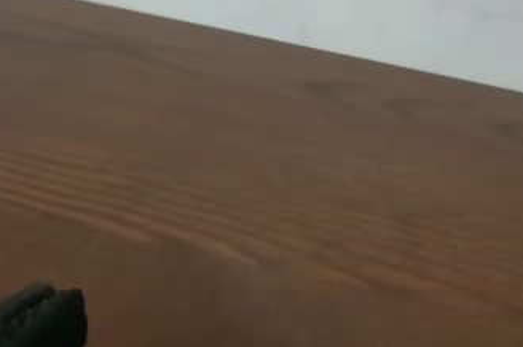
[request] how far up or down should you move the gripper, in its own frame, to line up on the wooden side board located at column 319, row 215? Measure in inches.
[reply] Down: 6.0 in.
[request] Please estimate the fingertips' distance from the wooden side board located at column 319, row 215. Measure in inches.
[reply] 11.5 in.
